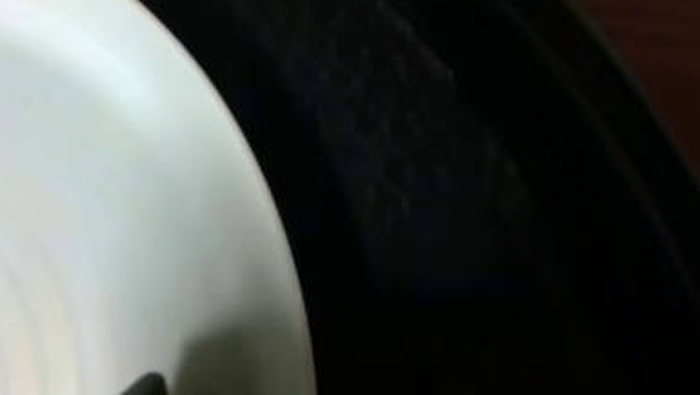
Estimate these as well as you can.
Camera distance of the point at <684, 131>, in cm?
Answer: approximately 11.1cm
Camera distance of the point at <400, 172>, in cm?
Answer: approximately 10.8cm
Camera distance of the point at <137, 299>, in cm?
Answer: approximately 9.9cm
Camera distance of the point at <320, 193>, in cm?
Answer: approximately 10.7cm
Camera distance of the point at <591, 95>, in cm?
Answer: approximately 10.9cm
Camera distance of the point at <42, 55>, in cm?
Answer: approximately 10.7cm
